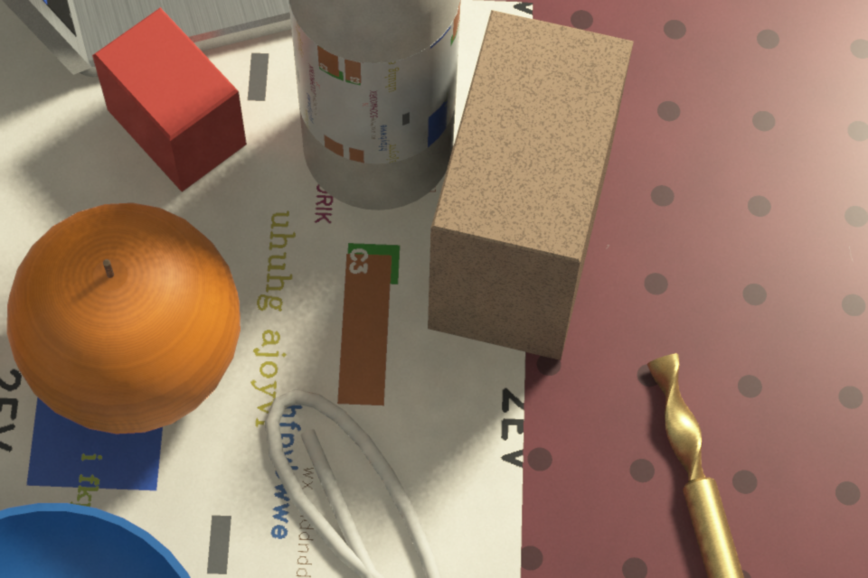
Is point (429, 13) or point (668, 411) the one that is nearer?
point (429, 13)

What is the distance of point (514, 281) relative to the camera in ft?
2.343

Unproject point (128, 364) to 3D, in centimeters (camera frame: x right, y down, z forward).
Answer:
(-10.5, 2.6, 69.6)

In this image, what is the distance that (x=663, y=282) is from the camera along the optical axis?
2.574 ft

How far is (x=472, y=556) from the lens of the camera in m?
0.739

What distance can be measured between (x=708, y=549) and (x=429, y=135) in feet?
0.600

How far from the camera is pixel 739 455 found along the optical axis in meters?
0.757

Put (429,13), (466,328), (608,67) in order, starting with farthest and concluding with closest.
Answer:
(466,328) > (608,67) > (429,13)

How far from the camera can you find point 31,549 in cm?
72.5

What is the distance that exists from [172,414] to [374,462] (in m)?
0.079

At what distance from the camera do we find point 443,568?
73.7cm

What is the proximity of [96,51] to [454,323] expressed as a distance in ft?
0.604

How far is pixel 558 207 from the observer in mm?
695

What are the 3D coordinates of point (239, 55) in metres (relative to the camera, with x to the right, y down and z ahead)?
(-0.079, -0.095, 0.822)

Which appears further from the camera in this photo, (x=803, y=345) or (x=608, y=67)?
(x=803, y=345)

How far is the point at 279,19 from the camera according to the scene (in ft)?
2.679

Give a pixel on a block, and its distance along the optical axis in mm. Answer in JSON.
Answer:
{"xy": [171, 98], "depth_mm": 762}
